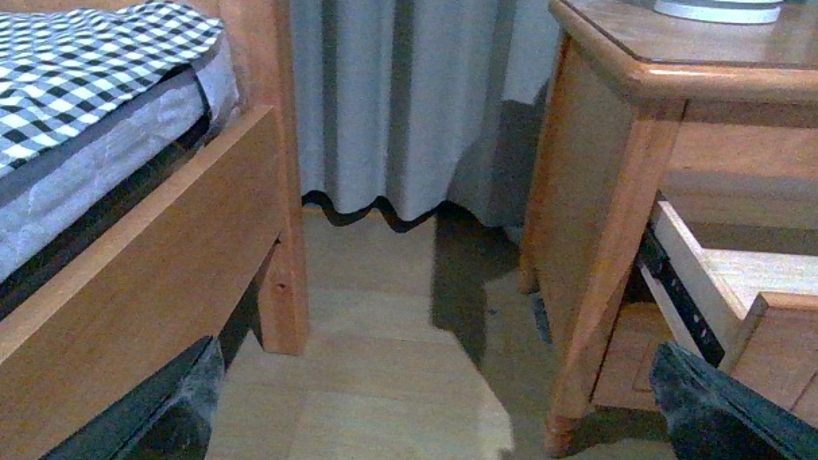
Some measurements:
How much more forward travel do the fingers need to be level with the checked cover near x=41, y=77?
0.269 meters
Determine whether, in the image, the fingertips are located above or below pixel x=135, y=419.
above
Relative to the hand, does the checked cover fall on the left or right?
left
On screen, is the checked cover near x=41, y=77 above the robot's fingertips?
yes
